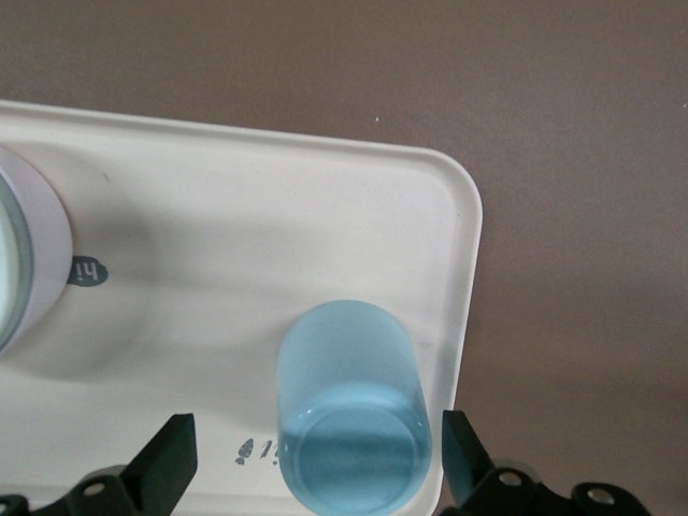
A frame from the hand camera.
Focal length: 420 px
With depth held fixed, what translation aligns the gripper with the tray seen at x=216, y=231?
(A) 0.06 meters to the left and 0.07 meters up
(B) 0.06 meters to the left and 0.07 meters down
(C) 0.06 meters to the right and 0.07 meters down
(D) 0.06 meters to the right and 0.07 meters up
A
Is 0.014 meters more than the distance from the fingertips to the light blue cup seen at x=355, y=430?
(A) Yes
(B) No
B
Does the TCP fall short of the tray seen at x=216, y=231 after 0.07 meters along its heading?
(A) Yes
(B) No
B
